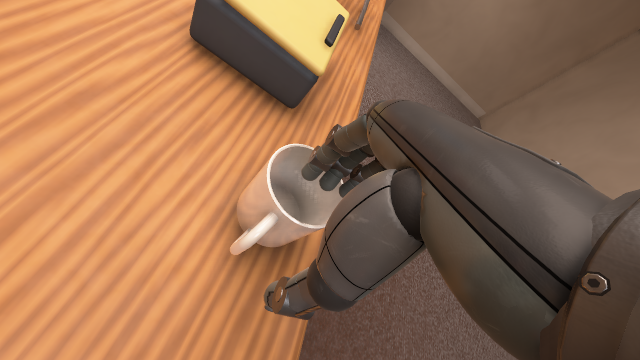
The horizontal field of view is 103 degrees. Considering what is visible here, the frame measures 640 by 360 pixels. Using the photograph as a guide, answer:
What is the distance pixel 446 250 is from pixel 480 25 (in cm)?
380.0

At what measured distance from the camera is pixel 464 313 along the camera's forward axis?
68.37 inches

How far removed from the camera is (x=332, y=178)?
0.23m

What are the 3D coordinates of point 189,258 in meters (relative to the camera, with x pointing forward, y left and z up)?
(0.251, 0.128, -0.077)

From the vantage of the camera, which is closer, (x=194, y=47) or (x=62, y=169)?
(x=62, y=169)

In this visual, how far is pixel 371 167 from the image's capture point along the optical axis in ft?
0.71

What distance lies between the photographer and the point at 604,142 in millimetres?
2346

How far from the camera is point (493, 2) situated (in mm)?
2724

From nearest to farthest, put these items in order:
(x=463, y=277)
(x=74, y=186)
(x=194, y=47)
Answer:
(x=463, y=277) < (x=74, y=186) < (x=194, y=47)

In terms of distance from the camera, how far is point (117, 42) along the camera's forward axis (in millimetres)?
300

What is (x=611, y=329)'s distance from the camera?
4.0cm

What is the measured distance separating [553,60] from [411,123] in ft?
13.76

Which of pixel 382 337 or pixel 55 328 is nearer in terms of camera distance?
pixel 55 328

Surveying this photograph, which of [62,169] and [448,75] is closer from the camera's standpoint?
[62,169]

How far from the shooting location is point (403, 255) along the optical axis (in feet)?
0.29

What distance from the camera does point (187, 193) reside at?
0.901 feet

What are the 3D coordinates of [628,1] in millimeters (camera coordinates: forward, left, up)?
(2477, -2997, 1734)

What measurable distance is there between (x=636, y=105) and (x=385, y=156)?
3625 millimetres

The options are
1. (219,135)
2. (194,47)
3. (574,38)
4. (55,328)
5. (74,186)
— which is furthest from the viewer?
(574,38)

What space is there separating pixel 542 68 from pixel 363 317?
367.9 centimetres

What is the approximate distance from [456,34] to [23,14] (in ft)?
12.19

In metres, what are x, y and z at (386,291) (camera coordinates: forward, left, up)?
(1.428, -0.372, -0.624)

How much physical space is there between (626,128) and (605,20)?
1.25m
